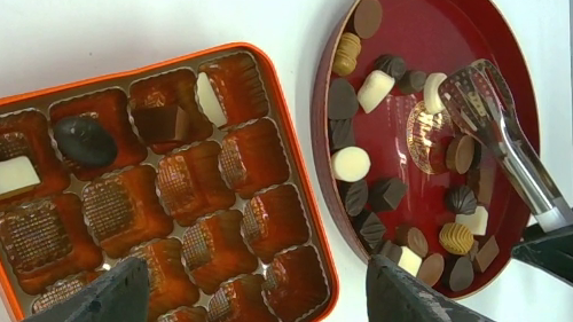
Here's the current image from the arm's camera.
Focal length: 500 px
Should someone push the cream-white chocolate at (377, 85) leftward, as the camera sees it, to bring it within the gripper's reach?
yes
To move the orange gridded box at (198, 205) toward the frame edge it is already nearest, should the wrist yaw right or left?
right
